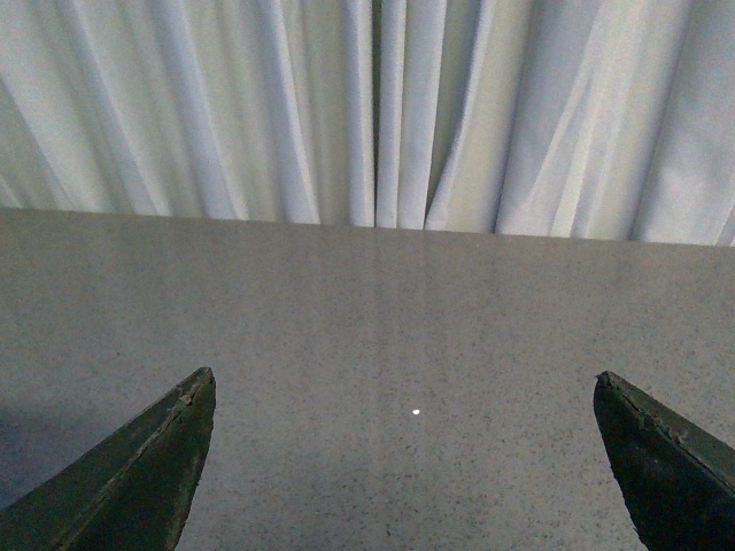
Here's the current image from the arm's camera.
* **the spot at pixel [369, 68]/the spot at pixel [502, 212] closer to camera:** spot at pixel [369, 68]
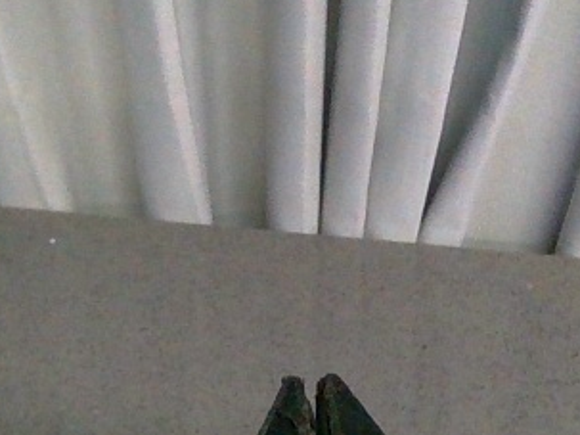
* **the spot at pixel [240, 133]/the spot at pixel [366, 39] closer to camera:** spot at pixel [366, 39]
